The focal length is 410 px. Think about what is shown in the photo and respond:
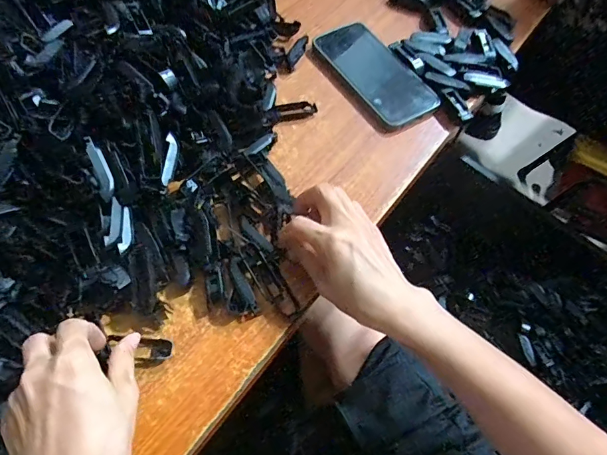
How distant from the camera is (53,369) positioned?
0.24 m

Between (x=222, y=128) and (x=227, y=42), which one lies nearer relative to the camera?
(x=222, y=128)

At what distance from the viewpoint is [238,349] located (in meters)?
0.33

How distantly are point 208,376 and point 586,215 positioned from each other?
0.75m

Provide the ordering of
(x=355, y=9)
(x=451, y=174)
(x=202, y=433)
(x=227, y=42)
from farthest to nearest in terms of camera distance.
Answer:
(x=451, y=174) → (x=355, y=9) → (x=227, y=42) → (x=202, y=433)

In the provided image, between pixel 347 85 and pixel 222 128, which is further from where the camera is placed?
pixel 347 85

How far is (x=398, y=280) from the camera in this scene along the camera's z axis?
0.32m

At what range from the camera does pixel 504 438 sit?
0.999 ft

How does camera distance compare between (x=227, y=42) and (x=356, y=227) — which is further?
(x=227, y=42)

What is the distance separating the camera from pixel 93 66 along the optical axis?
0.37 metres

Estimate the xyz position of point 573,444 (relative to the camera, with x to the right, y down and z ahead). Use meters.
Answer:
(0.188, 0.151, 0.282)

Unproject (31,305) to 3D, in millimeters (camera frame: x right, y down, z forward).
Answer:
(-206, 59, 308)

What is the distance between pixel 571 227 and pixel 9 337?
0.87 meters

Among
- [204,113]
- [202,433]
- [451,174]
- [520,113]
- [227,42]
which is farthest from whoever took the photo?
[520,113]

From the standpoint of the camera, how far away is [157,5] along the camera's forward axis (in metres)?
0.43

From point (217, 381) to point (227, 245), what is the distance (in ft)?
0.37

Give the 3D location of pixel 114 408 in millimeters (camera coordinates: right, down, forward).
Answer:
(-114, 110, 246)

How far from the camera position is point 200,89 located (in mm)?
402

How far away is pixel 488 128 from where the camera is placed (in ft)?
3.86

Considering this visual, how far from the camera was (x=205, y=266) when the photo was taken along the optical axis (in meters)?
0.35

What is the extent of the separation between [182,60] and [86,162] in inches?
5.94

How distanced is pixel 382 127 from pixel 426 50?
0.434 ft

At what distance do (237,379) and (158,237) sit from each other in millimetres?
133
